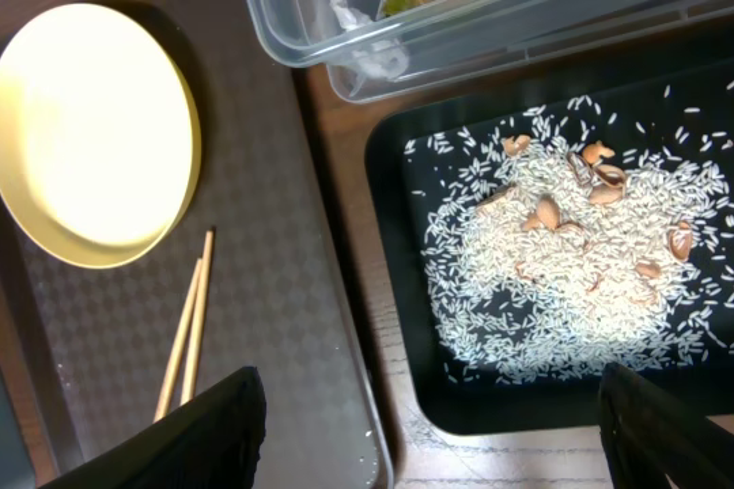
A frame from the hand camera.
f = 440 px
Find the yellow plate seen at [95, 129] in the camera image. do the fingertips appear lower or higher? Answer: Lower.
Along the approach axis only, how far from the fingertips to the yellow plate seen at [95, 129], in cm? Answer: 26.3
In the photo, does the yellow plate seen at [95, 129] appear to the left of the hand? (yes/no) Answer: Yes.
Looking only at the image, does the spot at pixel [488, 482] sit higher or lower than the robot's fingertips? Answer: Lower.
